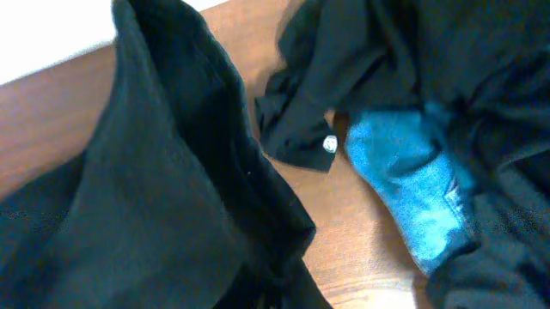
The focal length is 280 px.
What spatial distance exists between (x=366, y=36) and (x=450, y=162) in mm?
150

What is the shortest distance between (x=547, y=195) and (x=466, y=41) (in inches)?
5.32

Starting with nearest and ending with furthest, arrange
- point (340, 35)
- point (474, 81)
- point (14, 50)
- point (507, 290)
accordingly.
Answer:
1. point (507, 290)
2. point (474, 81)
3. point (340, 35)
4. point (14, 50)

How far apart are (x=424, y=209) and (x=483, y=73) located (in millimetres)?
134

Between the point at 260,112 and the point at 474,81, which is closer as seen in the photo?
the point at 474,81

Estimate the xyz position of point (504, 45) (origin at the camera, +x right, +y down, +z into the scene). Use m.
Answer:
(0.198, -0.093, 0.236)

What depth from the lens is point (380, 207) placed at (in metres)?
0.324

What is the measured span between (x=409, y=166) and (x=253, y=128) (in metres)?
0.187

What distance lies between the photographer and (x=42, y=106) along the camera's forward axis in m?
0.416

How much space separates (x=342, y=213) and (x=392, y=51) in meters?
0.184

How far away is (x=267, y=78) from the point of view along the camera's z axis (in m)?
0.362

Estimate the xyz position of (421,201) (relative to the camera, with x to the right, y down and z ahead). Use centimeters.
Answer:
(14.0, 4.5, 26.0)

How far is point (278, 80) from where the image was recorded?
1.078 feet

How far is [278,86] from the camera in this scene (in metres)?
0.327

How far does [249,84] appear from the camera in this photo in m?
0.366

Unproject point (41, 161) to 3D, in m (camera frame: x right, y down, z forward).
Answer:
(-0.339, 0.012, 0.406)

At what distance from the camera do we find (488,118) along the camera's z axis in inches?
9.52

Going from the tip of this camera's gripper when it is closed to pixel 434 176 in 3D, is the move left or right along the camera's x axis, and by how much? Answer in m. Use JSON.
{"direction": "right", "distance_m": 0.150}

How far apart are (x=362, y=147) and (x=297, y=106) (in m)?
0.083

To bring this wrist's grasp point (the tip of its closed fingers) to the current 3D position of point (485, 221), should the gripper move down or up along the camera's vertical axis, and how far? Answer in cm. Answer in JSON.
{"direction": "down", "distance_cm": 2.4}

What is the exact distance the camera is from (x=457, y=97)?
259 mm

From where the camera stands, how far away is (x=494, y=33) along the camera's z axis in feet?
0.751

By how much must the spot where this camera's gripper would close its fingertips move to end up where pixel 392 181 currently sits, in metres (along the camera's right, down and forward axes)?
(0.120, -0.007, 0.184)

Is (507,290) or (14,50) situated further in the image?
(14,50)

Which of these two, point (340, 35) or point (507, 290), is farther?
point (340, 35)

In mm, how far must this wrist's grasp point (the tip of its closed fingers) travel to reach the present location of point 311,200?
248

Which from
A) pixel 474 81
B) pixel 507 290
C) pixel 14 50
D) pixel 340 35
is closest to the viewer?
pixel 507 290
